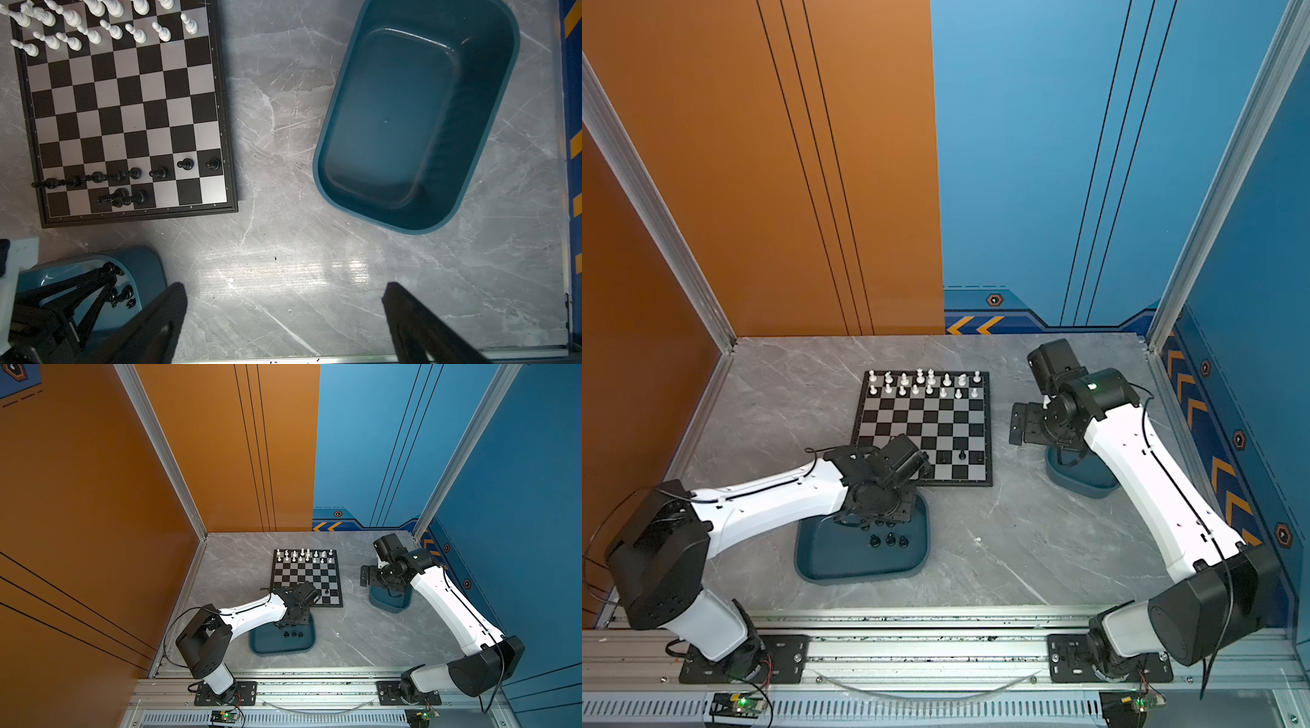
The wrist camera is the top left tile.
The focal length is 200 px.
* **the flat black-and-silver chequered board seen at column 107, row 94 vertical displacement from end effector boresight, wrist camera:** up 2 inches
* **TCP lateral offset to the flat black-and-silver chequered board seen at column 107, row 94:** left 10 inches
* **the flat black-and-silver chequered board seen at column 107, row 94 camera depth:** 12 inches
